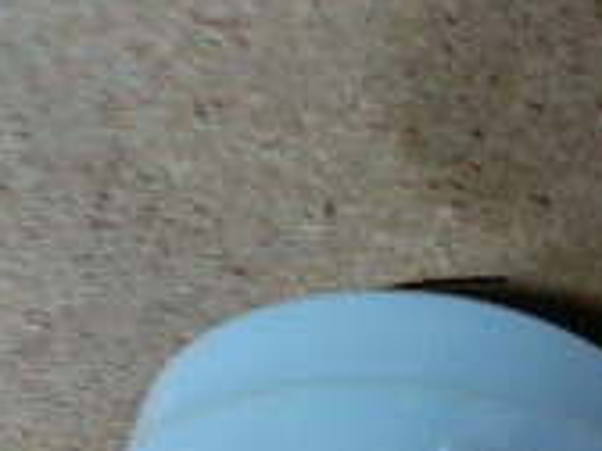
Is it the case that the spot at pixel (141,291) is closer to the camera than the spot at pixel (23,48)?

no

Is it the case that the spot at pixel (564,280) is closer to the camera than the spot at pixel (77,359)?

yes

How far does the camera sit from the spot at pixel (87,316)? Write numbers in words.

two hundred forty-six millimetres

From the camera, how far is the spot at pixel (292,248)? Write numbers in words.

two hundred twenty-five millimetres

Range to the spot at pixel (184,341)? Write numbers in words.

two hundred forty-seven millimetres

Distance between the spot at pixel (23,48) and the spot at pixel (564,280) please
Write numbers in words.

one hundred fourteen millimetres

